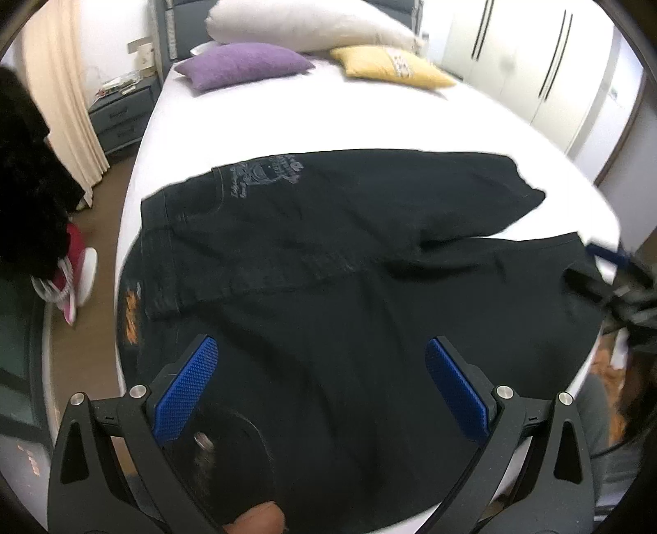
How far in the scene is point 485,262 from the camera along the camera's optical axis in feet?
0.982

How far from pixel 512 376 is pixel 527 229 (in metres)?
0.299

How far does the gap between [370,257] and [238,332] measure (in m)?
0.159

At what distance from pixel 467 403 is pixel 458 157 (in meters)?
0.523

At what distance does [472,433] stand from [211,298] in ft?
0.778

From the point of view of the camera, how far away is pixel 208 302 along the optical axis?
0.231 metres

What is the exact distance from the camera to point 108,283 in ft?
2.815

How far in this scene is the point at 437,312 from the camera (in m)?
0.253

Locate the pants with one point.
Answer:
(349,287)

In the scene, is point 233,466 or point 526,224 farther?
point 526,224

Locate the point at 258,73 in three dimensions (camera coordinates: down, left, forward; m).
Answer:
(-0.666, 0.215, 0.654)

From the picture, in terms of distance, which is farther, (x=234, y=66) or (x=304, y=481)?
(x=234, y=66)

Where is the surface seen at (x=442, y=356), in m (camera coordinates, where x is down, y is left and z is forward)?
(0.037, -0.051, 0.095)

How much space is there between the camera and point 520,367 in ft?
0.733

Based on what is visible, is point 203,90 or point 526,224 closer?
point 526,224

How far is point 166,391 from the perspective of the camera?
0.227ft

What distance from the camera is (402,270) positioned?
0.901 ft

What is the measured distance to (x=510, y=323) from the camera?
0.837ft
